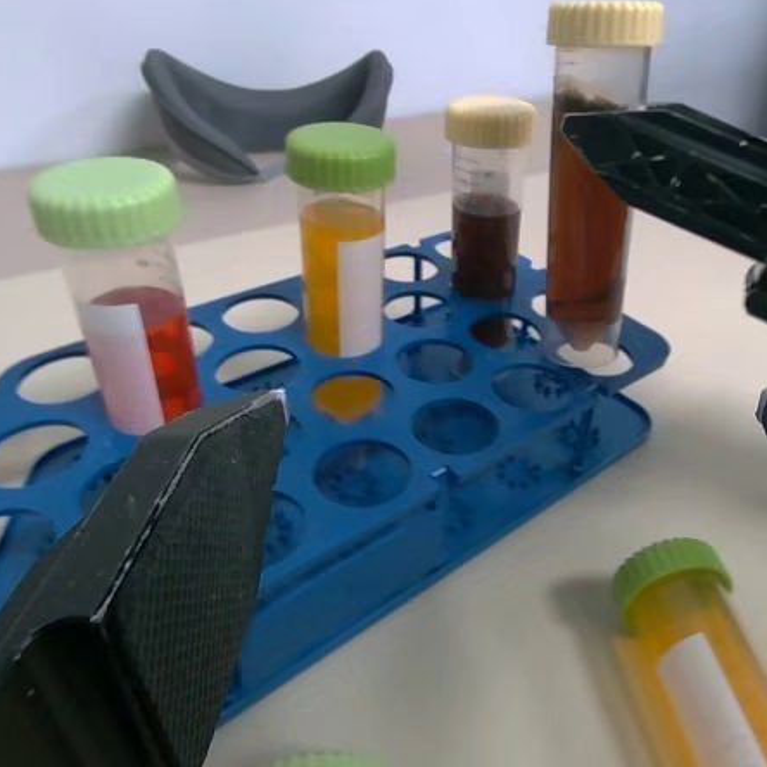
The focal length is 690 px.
Tell me whether the cream cap at 576,23 needs to go down or up in the image to reach the yellow tube at 710,707.
A. up B. down
B
To place the yellow tube at 710,707 at the cream cap at 576,23, which direction across the image would it travel, left or right?
A. right B. left
B
